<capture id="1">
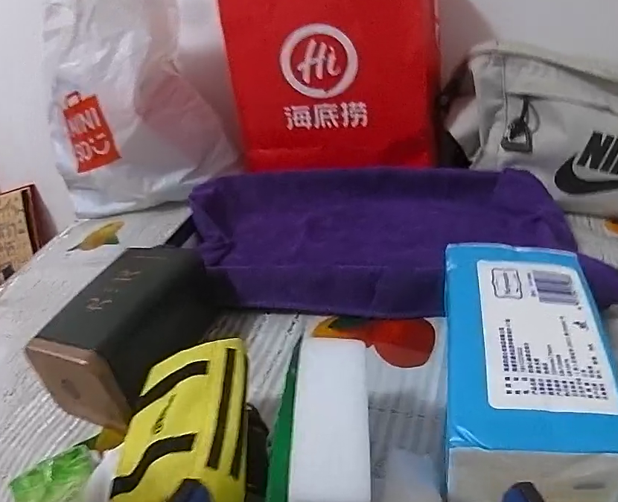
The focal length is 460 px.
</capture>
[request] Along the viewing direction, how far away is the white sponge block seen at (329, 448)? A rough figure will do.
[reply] ~16 centimeters.
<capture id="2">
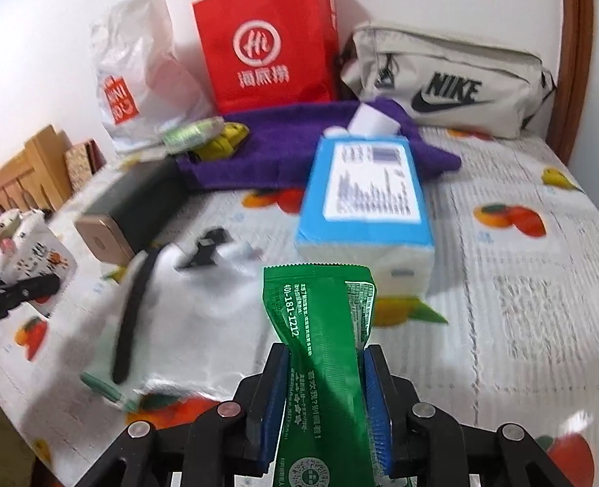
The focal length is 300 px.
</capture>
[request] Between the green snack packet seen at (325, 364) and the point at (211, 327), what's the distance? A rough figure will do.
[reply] ~13 centimeters.
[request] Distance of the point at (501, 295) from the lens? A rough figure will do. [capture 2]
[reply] ~19 centimeters.
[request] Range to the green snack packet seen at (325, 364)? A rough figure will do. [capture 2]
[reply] ~11 centimeters.
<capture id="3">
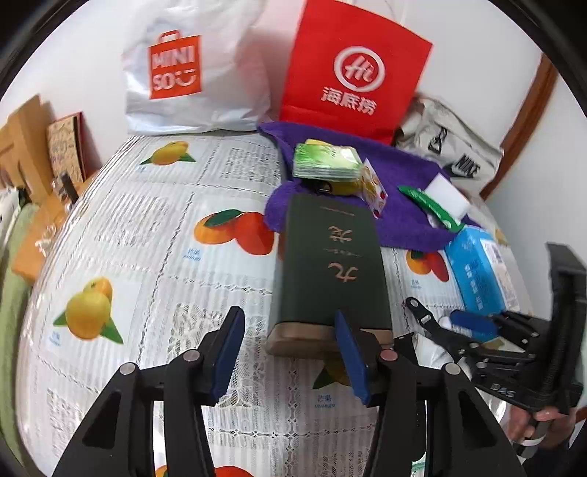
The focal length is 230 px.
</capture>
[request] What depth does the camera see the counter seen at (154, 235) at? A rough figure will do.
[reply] ~20 centimeters.
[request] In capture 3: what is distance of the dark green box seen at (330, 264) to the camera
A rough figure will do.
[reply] ~15 centimeters.
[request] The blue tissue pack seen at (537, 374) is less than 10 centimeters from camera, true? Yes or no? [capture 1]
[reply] No.
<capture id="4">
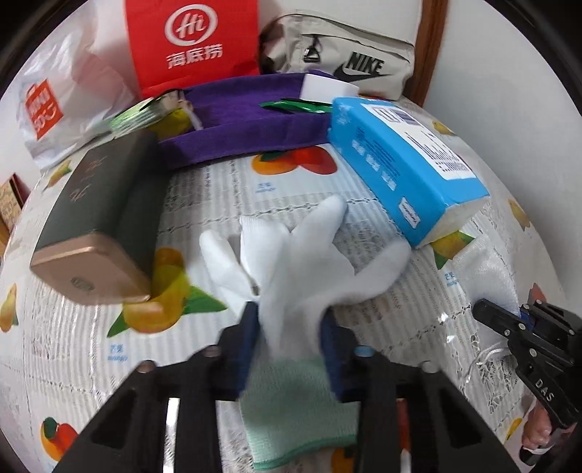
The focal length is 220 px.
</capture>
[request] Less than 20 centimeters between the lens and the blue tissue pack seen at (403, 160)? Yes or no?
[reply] Yes.
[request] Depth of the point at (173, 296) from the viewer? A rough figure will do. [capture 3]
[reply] ~17 centimeters.
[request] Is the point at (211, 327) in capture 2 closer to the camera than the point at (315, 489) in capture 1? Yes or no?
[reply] No.
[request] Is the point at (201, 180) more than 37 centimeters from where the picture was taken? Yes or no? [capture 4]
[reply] No.
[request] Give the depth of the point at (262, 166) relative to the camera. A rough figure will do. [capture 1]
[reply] ~58 centimeters.
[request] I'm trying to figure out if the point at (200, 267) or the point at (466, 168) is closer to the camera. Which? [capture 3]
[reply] The point at (200, 267).
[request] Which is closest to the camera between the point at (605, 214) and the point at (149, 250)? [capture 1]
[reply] The point at (149, 250).
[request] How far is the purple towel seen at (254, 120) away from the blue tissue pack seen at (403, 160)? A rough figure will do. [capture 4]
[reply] ~13 centimeters.
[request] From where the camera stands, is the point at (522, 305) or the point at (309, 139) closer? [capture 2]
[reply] The point at (522, 305).
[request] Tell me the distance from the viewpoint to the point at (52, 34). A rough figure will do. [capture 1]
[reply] ~46 centimeters.
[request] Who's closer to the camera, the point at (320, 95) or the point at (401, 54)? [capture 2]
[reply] The point at (401, 54).
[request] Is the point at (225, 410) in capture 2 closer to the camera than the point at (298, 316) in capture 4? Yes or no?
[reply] Yes.
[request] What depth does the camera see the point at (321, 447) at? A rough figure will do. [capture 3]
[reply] ~13 centimeters.
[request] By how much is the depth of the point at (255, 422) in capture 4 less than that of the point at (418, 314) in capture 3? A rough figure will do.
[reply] 12 centimeters.
